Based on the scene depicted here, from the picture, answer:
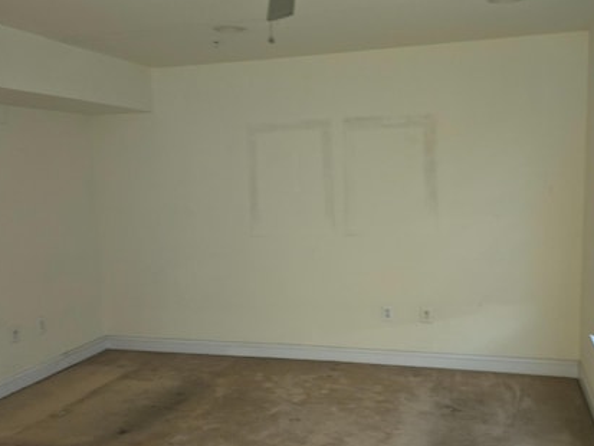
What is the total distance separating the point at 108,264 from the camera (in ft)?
17.9

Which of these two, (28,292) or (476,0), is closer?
(476,0)

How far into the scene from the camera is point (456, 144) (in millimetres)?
4491

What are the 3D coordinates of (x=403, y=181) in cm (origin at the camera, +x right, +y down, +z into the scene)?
(85, -32, 462)

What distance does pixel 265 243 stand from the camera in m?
5.03

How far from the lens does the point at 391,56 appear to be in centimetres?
459

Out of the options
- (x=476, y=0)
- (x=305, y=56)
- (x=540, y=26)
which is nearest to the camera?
(x=476, y=0)

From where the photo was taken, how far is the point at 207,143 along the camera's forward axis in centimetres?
510

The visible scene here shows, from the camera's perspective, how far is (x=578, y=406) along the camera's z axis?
151 inches

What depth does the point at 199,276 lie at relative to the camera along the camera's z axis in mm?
5229

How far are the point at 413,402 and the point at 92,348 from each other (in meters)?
3.03

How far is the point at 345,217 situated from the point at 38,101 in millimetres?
2511

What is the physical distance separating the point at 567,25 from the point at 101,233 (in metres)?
4.20

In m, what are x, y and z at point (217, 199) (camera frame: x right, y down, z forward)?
(-0.70, -0.21, 5.12)

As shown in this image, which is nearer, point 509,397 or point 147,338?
point 509,397

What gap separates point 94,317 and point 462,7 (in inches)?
160

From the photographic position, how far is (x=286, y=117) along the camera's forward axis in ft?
16.0

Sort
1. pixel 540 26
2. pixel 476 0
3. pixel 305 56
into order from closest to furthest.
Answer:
pixel 476 0 < pixel 540 26 < pixel 305 56

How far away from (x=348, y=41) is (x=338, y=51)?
0.35 m

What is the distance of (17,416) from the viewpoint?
3.90 m

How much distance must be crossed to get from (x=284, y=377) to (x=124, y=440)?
144cm

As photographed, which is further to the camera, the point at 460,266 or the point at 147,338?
the point at 147,338

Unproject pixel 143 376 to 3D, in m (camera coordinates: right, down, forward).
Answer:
(-1.27, 1.27, 4.70)
